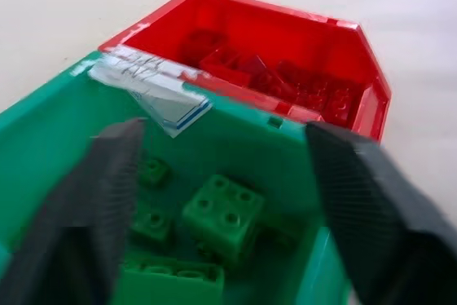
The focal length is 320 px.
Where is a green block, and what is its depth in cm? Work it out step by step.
Location: (221, 215)
Edges: (189, 201), (255, 236)
Size in pixels = sqrt((255 - 189)**2 + (236 - 201)**2) = 75 px
Actual size ~ 3.9 cm
Distance = focal length * actual size / size in pixels = 320 * 3.9 / 75 = 16.6 cm
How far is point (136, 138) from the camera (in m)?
0.09
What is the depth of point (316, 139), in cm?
9.5
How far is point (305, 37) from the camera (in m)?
0.25
